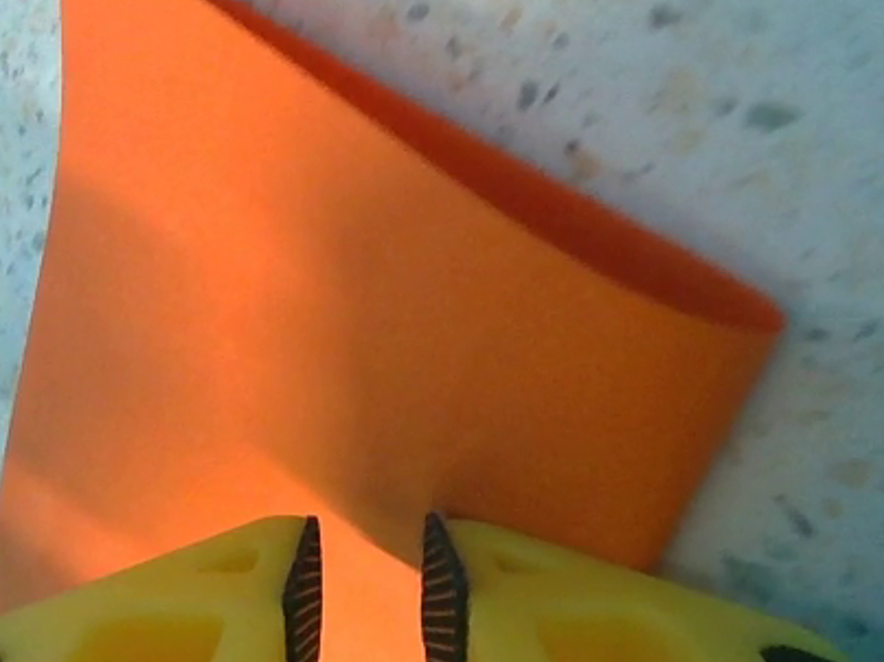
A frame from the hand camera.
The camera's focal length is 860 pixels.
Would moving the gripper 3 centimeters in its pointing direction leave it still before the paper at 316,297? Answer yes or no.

No.

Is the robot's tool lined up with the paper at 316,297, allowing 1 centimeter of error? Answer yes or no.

No.

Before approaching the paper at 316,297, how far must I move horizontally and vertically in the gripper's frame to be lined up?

Left: 0.7 centimeters, then up: 2.4 centimeters.

